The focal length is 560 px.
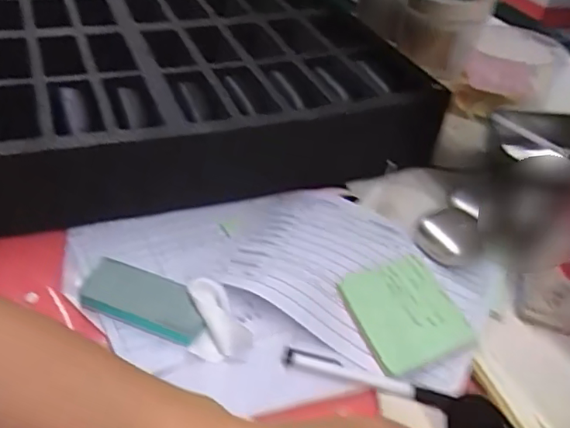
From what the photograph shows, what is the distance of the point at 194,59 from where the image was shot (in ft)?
1.883

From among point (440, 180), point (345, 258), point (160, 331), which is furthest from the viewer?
point (440, 180)

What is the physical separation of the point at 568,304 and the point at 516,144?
9.40 inches

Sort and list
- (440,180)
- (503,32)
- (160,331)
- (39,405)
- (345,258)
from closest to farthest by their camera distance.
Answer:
(39,405) < (160,331) < (345,258) < (440,180) < (503,32)

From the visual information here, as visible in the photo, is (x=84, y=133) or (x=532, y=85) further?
(x=532, y=85)

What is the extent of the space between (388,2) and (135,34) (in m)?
0.388

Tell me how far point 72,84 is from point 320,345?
1.042ft

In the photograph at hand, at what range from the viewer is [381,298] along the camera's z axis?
44.1cm

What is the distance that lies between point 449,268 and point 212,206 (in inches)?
8.16

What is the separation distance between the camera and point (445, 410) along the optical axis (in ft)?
1.299

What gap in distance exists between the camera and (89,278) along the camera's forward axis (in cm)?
42.1

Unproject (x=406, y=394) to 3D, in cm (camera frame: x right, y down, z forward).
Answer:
(8.1, 12.1, 40.0)

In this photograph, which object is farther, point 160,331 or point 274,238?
point 274,238

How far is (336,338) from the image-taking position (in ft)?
1.377

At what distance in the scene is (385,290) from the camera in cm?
44.6

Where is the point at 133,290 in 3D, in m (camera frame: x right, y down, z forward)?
(-0.114, 0.057, 0.414)

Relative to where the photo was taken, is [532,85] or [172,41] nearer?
[172,41]

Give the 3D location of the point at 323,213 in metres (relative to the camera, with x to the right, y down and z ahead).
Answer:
(0.033, -0.001, 0.502)

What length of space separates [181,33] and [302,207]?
0.828 feet

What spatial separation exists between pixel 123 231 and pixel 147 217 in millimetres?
25

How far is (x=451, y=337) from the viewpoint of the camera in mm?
433

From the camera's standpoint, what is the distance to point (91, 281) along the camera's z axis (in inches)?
16.47

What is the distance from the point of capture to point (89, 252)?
440mm
